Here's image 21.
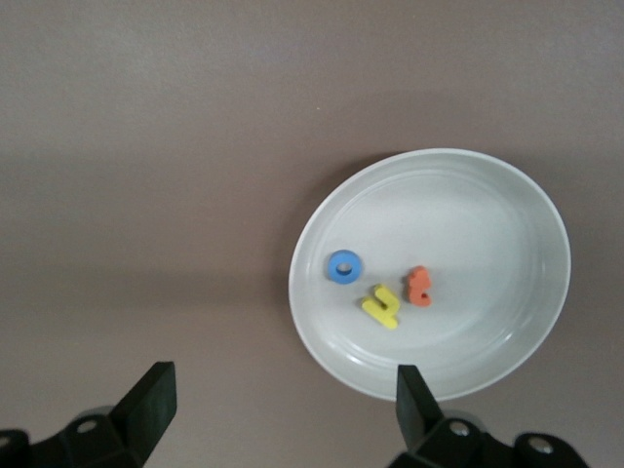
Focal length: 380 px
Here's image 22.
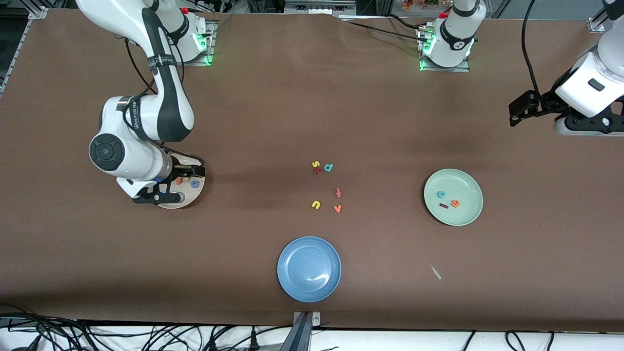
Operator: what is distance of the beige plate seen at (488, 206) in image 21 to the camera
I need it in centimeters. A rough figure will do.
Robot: about 27 cm
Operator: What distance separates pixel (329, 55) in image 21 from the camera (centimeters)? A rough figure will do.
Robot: about 25 cm
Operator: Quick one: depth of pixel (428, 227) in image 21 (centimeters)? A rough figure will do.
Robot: about 27 cm
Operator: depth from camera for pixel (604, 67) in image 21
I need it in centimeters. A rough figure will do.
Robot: about 24 cm
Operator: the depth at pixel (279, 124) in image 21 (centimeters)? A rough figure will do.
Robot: about 26 cm
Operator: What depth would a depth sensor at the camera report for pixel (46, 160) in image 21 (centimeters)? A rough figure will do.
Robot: about 27 cm
